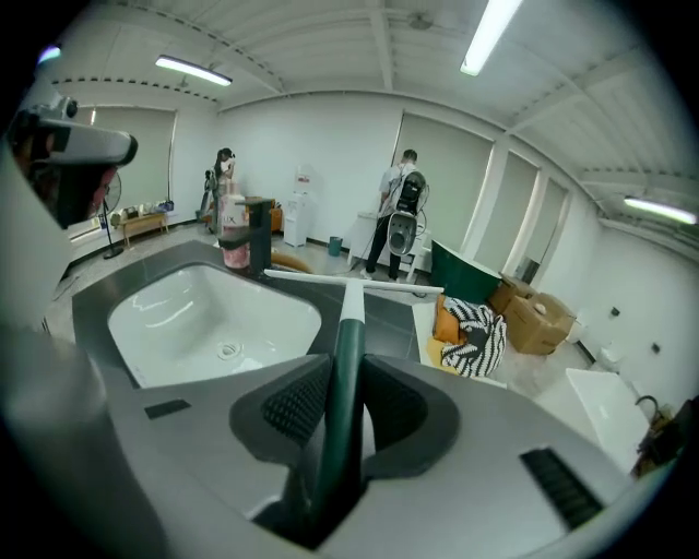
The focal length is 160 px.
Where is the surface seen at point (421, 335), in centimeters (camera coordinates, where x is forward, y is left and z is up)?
(107.2, -49.3, -41.8)

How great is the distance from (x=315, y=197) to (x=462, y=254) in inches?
107.50

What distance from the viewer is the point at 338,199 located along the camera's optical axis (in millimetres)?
2642

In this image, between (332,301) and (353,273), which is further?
(353,273)

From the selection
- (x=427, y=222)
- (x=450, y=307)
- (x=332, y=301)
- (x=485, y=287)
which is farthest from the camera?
(x=427, y=222)

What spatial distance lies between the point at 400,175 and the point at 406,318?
1705mm

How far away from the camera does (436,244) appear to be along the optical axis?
221.0cm

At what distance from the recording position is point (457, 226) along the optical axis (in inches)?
95.23

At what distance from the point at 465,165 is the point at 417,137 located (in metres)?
0.883

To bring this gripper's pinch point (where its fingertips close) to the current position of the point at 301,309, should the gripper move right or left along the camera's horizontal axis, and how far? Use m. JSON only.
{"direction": "left", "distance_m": 0.097}

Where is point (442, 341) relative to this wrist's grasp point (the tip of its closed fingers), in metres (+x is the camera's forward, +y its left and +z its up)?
(0.930, -0.659, -0.407)

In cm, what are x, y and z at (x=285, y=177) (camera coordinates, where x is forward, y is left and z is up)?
(268.2, 121.9, 184.9)

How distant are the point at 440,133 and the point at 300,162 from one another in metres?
2.382

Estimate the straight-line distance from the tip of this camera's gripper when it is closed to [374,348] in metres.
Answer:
0.186

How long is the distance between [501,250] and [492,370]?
8.239ft

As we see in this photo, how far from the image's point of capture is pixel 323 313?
1.037 feet

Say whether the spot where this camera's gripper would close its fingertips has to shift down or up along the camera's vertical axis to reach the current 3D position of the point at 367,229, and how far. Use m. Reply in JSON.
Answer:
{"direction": "up", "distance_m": 0.722}

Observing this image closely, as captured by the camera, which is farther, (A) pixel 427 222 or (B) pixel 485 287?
(A) pixel 427 222

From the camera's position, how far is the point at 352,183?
2.504 metres

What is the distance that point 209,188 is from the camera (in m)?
2.207

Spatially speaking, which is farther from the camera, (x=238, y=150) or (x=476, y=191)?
(x=238, y=150)

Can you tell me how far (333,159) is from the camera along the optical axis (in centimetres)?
239.5

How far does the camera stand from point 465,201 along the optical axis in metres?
2.222

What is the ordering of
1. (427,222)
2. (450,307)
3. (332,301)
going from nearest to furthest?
(332,301) < (450,307) < (427,222)

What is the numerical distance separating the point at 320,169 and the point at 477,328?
3015 mm

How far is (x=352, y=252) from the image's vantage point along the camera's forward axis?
2475mm

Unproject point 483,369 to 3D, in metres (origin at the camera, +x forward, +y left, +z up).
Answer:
(0.805, -0.850, -0.600)
